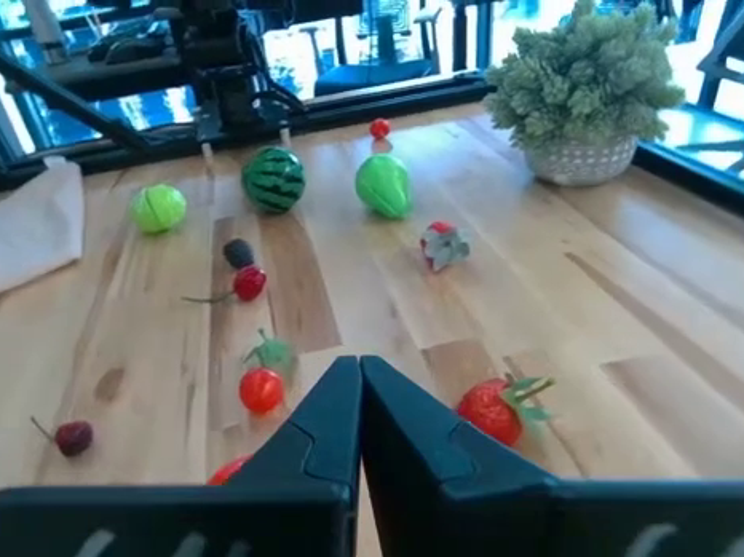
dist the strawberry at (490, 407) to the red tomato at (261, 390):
121 mm
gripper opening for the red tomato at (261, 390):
24 mm
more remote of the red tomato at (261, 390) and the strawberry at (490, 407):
the red tomato
